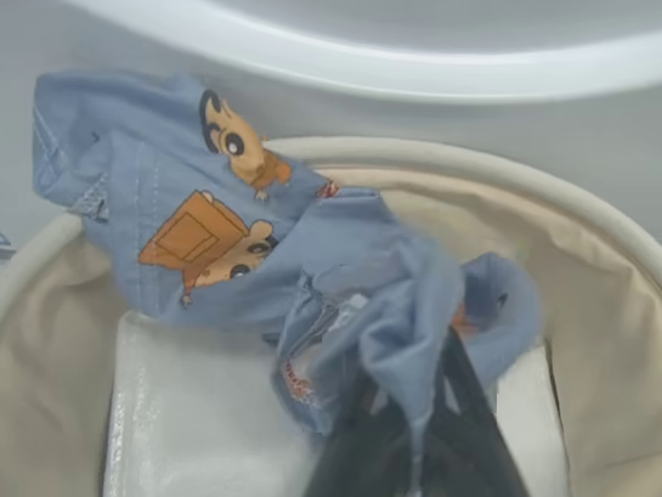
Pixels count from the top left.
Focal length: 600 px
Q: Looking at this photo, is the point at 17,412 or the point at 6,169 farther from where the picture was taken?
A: the point at 6,169
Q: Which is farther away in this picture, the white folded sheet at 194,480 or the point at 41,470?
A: the white folded sheet at 194,480
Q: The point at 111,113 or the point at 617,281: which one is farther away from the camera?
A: the point at 617,281
